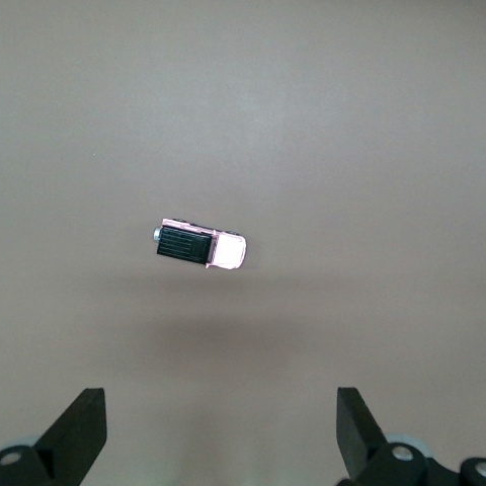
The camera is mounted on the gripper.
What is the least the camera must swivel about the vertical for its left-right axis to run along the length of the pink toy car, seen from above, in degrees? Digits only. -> 15
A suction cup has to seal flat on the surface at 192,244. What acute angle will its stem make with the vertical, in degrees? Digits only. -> 2
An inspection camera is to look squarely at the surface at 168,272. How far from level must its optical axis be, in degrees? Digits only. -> 90
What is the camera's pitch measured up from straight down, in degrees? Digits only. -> 9
